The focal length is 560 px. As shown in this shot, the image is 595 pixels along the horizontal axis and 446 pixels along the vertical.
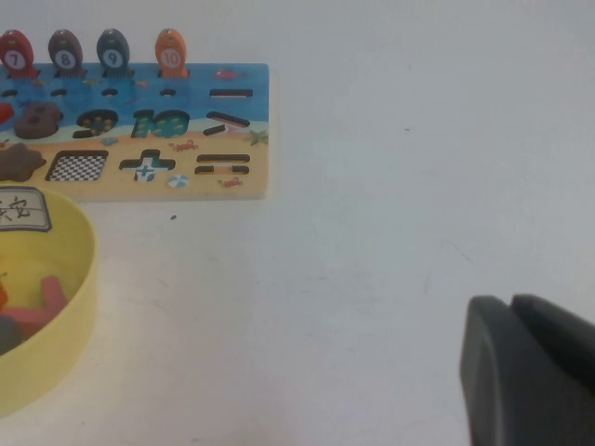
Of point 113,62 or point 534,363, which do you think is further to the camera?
point 113,62

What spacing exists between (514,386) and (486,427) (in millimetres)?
25

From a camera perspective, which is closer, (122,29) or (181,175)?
(181,175)

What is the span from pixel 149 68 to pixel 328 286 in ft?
0.924

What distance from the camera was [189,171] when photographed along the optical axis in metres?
0.368

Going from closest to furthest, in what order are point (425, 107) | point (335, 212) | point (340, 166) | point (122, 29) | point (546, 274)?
point (546, 274)
point (335, 212)
point (340, 166)
point (425, 107)
point (122, 29)

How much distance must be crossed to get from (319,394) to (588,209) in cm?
20.6

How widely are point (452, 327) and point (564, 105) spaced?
0.806 feet

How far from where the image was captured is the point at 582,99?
0.433 m

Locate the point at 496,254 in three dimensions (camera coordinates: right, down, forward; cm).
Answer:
(11.4, 1.4, 31.1)

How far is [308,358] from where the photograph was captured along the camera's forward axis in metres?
0.262

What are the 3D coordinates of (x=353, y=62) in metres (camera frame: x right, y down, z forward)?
(0.055, -0.144, 0.486)

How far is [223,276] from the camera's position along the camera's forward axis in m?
0.301

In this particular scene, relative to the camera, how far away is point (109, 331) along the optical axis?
0.903 feet

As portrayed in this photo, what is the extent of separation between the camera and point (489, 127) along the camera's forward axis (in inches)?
15.95

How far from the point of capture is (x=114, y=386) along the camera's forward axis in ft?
0.828

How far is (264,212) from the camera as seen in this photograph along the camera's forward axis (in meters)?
0.340

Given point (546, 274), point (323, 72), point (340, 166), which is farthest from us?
point (323, 72)

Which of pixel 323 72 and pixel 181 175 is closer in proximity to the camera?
pixel 181 175

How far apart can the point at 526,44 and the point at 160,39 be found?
320mm

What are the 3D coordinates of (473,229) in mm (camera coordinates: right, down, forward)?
(106, 0, 326)

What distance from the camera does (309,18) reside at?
1.836 feet

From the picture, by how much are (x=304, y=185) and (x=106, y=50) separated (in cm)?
21.5
